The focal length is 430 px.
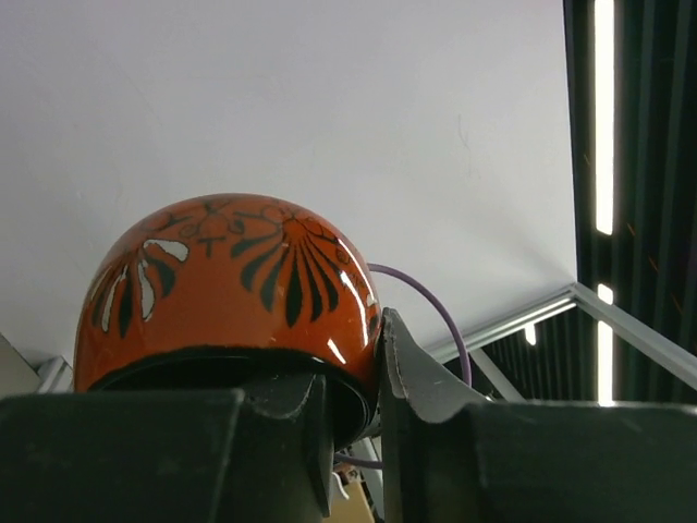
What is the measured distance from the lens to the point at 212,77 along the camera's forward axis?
56.6 centimetres

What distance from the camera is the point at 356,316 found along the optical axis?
106mm

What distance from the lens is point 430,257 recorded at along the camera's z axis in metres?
0.777

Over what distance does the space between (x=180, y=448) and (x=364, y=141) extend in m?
0.652

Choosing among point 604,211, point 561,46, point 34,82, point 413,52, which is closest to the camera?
point 34,82

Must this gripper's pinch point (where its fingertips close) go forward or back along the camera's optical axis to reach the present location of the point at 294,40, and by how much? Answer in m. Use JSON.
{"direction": "forward", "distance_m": 0.422}

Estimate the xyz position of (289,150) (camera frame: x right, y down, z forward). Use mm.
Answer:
(-96, -165, 631)

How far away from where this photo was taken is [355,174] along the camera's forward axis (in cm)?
67.2

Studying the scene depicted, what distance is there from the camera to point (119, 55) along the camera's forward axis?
530 millimetres

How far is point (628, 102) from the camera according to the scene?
1.955 meters

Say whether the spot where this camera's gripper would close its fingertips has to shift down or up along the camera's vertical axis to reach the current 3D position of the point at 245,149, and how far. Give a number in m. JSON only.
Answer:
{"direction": "up", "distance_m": 0.182}

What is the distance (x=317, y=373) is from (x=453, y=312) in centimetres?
79.0

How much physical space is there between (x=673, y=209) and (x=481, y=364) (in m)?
3.261

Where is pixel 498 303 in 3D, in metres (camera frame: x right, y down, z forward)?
(0.295, 0.084, 0.868)

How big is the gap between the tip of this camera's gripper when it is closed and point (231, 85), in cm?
52.7

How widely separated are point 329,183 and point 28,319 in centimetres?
50.4

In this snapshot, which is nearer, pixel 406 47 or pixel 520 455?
pixel 520 455

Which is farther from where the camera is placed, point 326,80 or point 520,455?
point 326,80

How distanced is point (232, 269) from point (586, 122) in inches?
102.23

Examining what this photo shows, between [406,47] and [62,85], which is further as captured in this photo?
[406,47]

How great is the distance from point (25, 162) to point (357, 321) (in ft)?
2.086

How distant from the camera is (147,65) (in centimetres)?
54.2

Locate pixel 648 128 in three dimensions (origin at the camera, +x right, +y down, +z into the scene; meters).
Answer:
(1.311, -0.597, 1.873)

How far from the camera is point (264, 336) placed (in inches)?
3.49

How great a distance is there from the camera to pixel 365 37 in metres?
0.590

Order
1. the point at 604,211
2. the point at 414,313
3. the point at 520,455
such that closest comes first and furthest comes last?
the point at 520,455, the point at 414,313, the point at 604,211

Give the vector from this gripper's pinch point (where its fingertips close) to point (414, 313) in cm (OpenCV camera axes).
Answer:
(11.5, 7.9, 67.4)
